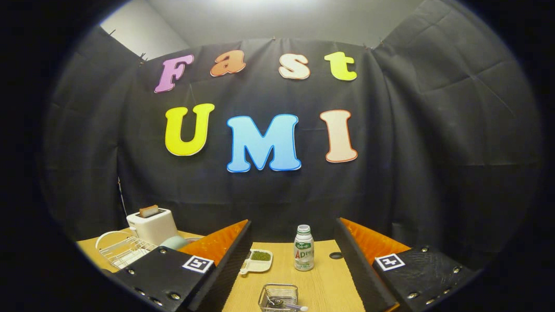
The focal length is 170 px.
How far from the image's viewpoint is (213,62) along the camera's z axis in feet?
2.761

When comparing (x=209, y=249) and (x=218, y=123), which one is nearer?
(x=209, y=249)

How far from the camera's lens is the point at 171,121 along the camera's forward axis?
2.610 ft

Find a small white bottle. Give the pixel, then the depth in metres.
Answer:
(303, 248), 0.403 metres

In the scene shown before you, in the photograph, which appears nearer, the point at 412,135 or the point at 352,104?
the point at 412,135

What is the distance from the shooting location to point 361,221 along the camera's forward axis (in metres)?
0.725

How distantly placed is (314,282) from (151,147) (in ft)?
3.360

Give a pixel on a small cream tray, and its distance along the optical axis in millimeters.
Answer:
(255, 261), 473 millimeters

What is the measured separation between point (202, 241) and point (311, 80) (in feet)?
3.053

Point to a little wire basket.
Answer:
[278,301]

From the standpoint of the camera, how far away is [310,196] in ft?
2.499

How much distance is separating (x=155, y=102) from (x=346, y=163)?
117.2 centimetres

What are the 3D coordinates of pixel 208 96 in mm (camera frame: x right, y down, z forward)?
(-376, -364, 817)

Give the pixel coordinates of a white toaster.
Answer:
(153,225)

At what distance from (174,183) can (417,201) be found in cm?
118.1

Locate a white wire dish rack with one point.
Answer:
(123, 249)

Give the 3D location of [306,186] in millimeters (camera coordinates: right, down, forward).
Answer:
(134, 160, 768)

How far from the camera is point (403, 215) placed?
0.607 metres

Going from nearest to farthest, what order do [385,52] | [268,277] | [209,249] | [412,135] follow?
1. [209,249]
2. [268,277]
3. [412,135]
4. [385,52]

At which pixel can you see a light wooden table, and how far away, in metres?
[322, 278], 0.369 metres

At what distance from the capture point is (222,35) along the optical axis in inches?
36.03

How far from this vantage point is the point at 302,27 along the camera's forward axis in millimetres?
909

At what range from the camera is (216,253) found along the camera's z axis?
0.287ft
